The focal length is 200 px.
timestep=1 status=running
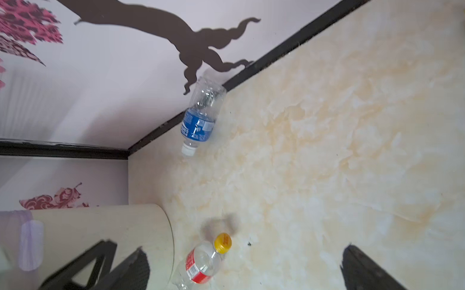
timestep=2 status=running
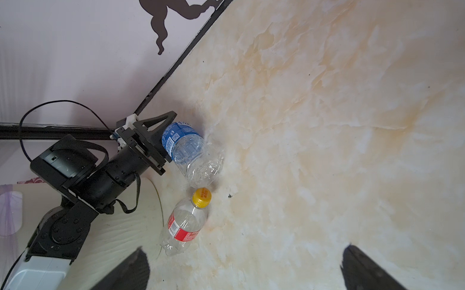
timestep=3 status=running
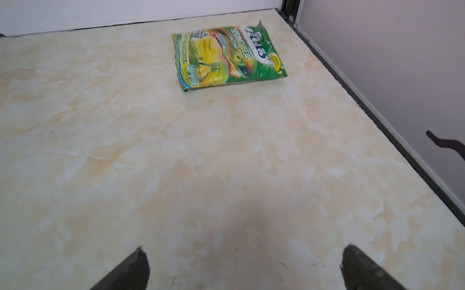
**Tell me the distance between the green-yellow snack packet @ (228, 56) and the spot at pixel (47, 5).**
The straight-line distance between the green-yellow snack packet @ (228, 56) and the spot at pixel (47, 5) is 34.2 centimetres.

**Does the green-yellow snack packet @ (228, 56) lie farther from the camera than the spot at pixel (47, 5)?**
No

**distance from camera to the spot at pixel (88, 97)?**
The z-distance from the camera to the spot at pixel (88, 97) is 27.1 centimetres.

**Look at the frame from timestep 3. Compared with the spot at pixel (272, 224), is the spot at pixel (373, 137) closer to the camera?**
No

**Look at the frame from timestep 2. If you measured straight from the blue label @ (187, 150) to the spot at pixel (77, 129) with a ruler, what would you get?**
As the crow flies, the blue label @ (187, 150) to the spot at pixel (77, 129) is 60.4 centimetres.

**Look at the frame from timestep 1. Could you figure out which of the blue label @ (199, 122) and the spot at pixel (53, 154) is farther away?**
Measured from the camera, the farther of the blue label @ (199, 122) and the spot at pixel (53, 154) is the spot at pixel (53, 154).

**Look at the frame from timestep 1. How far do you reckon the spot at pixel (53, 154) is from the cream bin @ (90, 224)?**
distance from the spot at pixel (53, 154) to the cream bin @ (90, 224) is roughly 37.1 centimetres

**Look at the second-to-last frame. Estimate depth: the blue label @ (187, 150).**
The blue label @ (187, 150) appears at a camera distance of 34.6 centimetres.

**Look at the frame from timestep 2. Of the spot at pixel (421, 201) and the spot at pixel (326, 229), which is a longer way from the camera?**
Depth comparison of the spot at pixel (421, 201) and the spot at pixel (326, 229): the farther is the spot at pixel (326, 229).

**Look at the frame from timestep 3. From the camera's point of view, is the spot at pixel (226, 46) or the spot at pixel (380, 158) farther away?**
Of the spot at pixel (380, 158) and the spot at pixel (226, 46), the one farther from the camera is the spot at pixel (226, 46).

